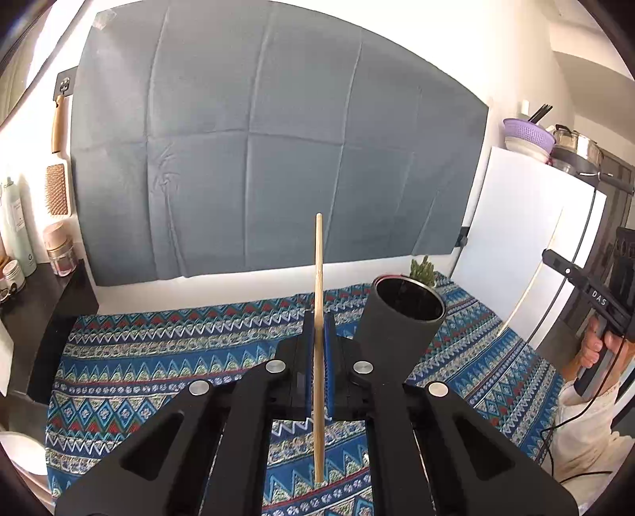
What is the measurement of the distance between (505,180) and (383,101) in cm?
59.0

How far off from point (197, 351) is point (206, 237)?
0.772 feet

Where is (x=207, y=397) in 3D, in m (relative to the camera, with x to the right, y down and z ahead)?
(-0.032, 0.041, 0.059)

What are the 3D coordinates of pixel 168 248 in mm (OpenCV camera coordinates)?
(-307, -22, 444)

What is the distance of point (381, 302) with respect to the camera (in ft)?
0.877

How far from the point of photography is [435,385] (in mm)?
64

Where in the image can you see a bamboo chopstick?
(318,278)

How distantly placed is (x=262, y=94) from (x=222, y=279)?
0.404 metres

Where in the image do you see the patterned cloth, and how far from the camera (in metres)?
(159,357), 0.305 metres

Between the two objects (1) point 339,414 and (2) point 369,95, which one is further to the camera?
(2) point 369,95

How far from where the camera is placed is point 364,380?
70mm

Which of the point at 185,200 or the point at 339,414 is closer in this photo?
the point at 339,414

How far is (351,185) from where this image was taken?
1.806 ft

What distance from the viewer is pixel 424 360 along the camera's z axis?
0.396 meters

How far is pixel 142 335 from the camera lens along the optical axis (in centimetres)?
32.9

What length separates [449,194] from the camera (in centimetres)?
71.8

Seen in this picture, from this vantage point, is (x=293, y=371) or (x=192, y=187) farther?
(x=192, y=187)

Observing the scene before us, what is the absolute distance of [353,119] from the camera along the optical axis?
47.0cm

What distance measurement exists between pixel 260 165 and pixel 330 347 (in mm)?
429
